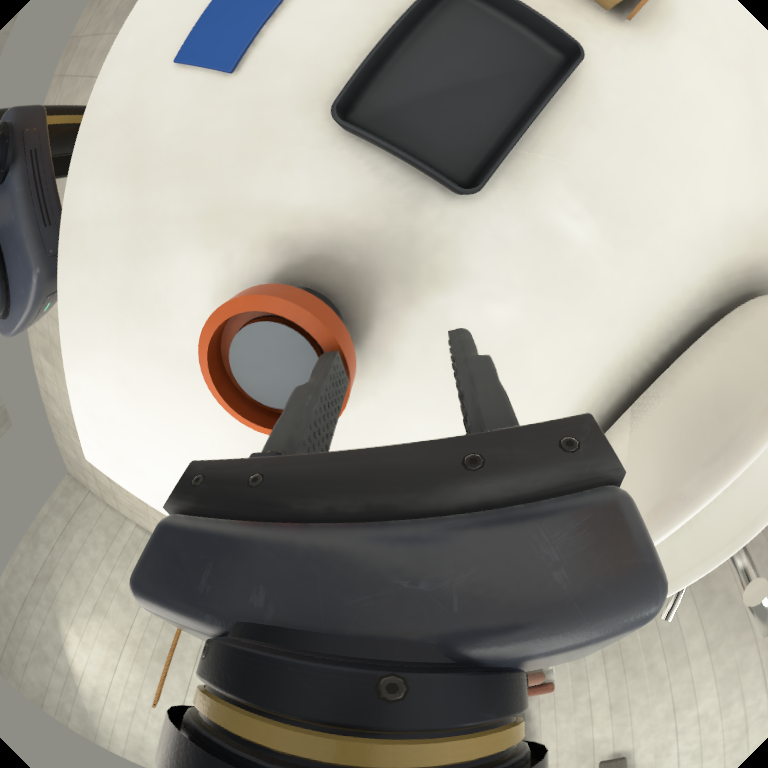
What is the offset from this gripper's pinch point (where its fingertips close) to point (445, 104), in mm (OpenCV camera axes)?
(28, -143, -31)

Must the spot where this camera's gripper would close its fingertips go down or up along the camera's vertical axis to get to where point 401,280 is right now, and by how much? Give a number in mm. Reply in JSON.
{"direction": "up", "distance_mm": 52}

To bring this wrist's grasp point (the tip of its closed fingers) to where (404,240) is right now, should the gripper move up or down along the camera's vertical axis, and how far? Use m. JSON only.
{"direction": "up", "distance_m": 0.073}

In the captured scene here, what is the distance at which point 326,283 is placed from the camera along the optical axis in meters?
0.195

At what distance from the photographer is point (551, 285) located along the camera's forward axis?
0.592 feet

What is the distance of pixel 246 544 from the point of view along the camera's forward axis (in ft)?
0.173

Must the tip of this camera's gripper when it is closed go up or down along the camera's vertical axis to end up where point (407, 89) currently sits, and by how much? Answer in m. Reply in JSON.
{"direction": "up", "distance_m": 0.151}

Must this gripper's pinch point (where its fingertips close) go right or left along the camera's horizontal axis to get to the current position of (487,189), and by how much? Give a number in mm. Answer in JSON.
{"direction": "right", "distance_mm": 55}

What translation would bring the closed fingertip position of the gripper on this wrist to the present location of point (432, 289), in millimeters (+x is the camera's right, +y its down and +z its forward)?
(25, -47, 36)

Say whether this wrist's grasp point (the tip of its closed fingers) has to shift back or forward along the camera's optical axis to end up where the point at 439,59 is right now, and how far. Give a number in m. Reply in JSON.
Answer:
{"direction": "back", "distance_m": 0.048}

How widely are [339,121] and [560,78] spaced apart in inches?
4.83

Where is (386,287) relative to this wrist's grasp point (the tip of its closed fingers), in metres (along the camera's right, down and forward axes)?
(-0.004, -0.048, 0.038)

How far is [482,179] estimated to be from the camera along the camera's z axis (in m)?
0.131

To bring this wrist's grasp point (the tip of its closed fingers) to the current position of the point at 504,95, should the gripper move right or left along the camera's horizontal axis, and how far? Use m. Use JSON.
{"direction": "right", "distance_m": 0.062}

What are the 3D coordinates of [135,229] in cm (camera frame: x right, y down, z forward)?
(-19.6, -12.2, 17.2)

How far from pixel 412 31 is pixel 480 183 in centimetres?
10.9

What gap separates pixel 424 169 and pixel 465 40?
0.098 metres

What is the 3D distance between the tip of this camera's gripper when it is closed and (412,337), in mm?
61

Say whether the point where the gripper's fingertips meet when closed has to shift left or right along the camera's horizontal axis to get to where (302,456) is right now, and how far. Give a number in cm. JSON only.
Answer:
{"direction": "left", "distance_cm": 2.6}

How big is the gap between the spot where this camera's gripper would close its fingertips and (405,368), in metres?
0.071
